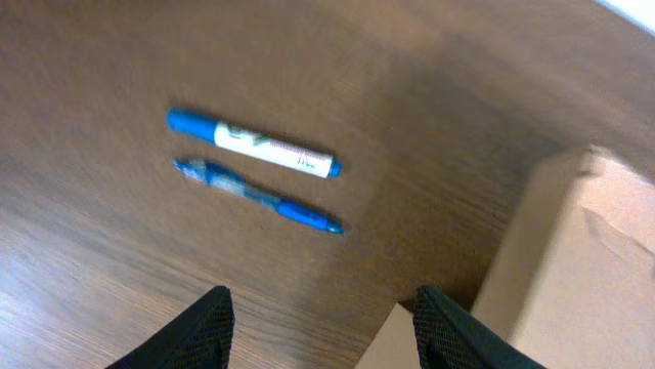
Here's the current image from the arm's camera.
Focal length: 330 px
Does the part of the box at pixel (565, 302) lie within pixel columns width / 2 to width?
yes
Pushed sideways the short way to the frame's border, which border does the box at pixel (565, 302) hit, left or right?
right
